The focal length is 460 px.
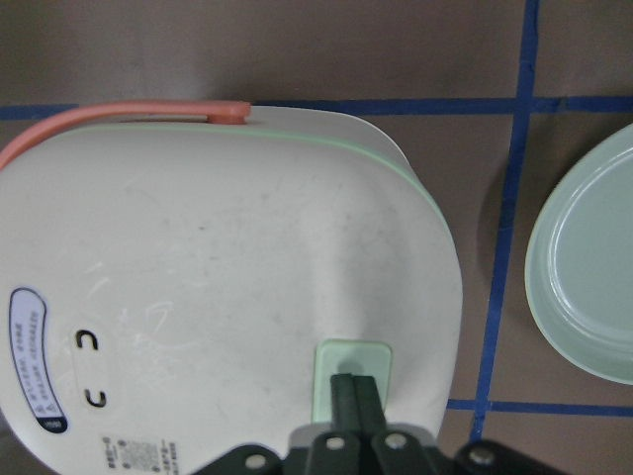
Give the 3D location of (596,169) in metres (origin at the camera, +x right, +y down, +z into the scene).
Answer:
(0.176, -0.043, 0.290)

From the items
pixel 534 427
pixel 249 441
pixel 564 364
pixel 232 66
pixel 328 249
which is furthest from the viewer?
pixel 534 427

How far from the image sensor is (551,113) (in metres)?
0.296

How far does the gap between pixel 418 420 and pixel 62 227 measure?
139 millimetres

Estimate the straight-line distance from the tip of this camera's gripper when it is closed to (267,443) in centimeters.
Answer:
3.8

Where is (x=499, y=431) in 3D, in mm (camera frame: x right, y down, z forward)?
(153, 164, 387)

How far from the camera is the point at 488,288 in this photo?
34.3cm

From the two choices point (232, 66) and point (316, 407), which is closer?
point (316, 407)

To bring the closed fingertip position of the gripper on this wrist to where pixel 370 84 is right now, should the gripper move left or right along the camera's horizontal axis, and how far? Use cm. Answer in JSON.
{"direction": "right", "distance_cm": 2.2}

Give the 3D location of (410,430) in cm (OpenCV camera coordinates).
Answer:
(3.1, 6.5, 15.5)

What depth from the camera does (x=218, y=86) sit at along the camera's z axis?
31.0 centimetres

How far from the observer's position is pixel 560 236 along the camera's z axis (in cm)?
30.9

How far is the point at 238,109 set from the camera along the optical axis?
0.588 ft

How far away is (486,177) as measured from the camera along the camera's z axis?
314 millimetres

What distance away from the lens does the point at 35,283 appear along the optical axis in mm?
155

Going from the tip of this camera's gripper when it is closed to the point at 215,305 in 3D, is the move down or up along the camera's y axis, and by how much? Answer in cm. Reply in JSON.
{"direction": "up", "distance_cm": 3.5}

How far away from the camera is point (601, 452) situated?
386 mm

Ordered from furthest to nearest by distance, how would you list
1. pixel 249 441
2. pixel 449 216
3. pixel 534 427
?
pixel 534 427 → pixel 449 216 → pixel 249 441

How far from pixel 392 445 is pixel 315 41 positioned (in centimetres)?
25.5

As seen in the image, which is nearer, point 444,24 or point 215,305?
point 215,305

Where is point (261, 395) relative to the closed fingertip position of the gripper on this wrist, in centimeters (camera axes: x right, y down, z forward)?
(-3.2, -0.2, 0.3)

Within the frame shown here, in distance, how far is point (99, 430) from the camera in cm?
17.5

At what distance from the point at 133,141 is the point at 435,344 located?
0.400ft

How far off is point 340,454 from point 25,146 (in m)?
0.164

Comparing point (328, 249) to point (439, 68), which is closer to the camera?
point (328, 249)

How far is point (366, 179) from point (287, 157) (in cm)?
2.6

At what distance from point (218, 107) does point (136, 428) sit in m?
0.127
